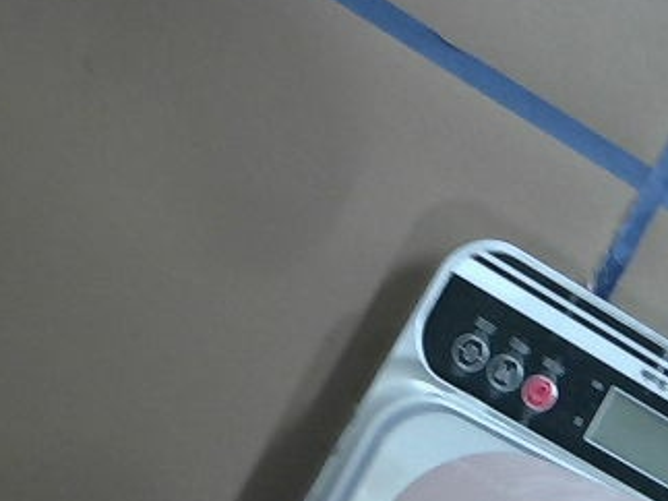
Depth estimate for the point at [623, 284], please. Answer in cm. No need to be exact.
The point at [623, 284] sits about 36 cm away.
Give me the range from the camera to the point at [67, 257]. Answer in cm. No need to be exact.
The point at [67, 257] sits about 32 cm away.
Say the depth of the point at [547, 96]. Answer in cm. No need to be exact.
It's 35 cm away.
